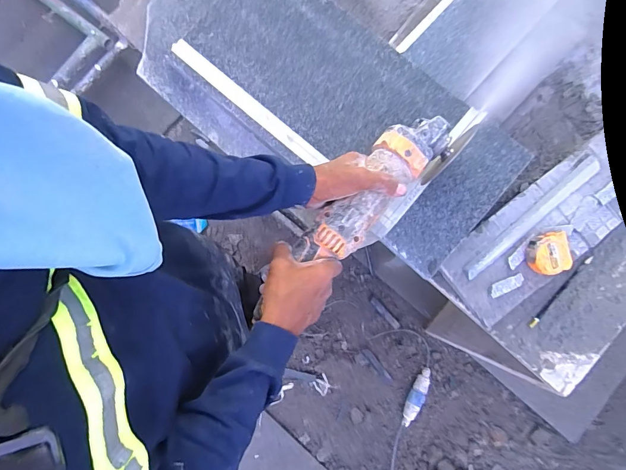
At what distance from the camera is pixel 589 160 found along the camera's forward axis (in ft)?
1.915

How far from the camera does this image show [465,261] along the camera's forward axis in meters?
0.583

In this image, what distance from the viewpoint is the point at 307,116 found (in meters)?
0.587

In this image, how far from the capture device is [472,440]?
124.7cm

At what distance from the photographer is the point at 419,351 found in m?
1.292

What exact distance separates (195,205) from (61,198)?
0.197 metres

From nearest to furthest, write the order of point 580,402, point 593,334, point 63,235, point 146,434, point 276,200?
point 63,235 < point 146,434 < point 276,200 < point 593,334 < point 580,402

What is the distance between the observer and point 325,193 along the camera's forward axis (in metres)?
0.467

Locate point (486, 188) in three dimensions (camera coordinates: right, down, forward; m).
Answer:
(0.257, -0.069, 0.560)

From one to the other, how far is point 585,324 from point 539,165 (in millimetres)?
252

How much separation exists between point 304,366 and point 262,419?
0.728 ft

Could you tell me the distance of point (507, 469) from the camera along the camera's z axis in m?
1.229

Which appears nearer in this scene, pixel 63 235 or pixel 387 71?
pixel 63 235

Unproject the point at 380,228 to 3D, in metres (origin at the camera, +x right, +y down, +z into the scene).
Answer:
(0.100, -0.010, 0.565)

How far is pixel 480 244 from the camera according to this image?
1.923ft

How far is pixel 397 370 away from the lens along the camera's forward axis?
128.3cm

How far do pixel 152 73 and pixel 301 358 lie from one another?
3.273 ft

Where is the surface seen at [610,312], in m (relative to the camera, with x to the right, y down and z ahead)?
(0.450, 0.118, 0.574)

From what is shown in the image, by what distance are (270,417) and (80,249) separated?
1213mm

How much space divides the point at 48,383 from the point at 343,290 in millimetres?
1130

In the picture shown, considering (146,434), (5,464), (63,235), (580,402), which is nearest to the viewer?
(5,464)

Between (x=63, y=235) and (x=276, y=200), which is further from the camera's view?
(x=276, y=200)

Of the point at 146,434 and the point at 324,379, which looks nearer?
the point at 146,434
